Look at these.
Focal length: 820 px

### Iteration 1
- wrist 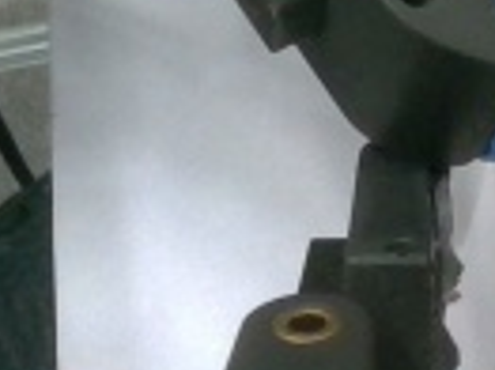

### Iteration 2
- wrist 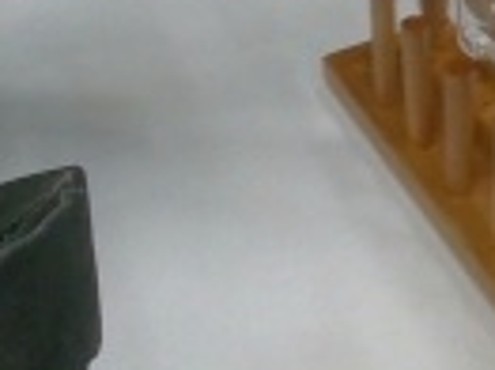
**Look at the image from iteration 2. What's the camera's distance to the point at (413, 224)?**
Approx. 31.5 cm.

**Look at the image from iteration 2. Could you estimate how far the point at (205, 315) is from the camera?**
Approx. 30.1 cm.

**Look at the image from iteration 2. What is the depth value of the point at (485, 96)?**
Approx. 33.6 cm.

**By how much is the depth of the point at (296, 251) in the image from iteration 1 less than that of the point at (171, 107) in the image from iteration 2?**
13.3 cm.

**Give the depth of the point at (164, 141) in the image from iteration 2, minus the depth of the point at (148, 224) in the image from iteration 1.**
10.0 cm.

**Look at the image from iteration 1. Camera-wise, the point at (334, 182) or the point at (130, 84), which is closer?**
The point at (334, 182).

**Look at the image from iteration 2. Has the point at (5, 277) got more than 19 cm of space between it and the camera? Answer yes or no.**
No.

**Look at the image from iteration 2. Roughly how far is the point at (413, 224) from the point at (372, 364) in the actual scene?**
Approx. 6.5 cm.

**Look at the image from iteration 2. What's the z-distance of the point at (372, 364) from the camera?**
Approx. 27.3 cm.

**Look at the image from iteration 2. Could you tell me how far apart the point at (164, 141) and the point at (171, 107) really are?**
Approx. 2.3 cm.

